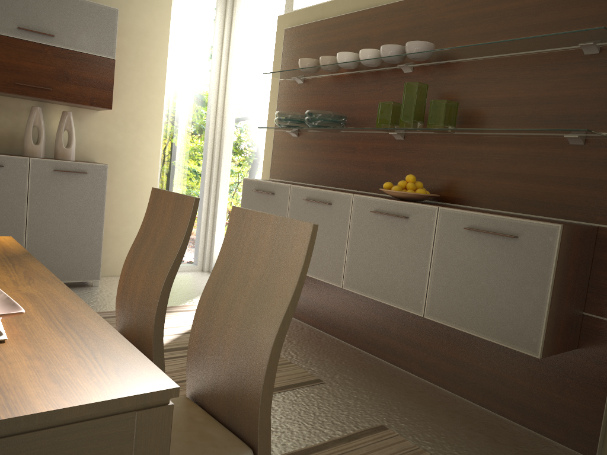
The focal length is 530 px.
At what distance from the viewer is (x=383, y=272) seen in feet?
9.48

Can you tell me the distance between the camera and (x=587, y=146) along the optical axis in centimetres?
239

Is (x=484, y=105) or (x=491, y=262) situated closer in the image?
(x=491, y=262)

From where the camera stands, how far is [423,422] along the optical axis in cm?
254

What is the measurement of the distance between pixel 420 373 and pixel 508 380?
0.57 metres

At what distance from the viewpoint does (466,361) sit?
2.86 metres

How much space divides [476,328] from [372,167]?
54.2 inches

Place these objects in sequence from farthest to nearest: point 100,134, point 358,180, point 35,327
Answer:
point 100,134
point 358,180
point 35,327

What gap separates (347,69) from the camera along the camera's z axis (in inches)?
137

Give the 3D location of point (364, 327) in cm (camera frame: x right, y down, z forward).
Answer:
(41, 66, 347)

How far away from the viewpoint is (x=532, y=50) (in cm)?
254

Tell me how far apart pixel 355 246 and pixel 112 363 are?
228cm

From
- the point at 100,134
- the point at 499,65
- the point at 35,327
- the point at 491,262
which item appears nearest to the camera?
the point at 35,327

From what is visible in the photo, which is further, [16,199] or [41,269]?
[16,199]

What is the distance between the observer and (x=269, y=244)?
136 cm

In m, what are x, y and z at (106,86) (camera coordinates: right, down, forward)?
(-1.56, -1.12, 4.17)

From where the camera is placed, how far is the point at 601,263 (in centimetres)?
234

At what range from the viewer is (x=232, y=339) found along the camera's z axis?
4.40 feet

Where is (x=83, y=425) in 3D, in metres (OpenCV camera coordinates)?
(-0.31, 0.27, 0.73)

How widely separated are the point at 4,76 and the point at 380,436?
3463mm

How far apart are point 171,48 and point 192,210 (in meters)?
3.71

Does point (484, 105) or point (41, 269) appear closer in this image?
point (41, 269)

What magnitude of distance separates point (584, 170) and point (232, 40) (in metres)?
3.75
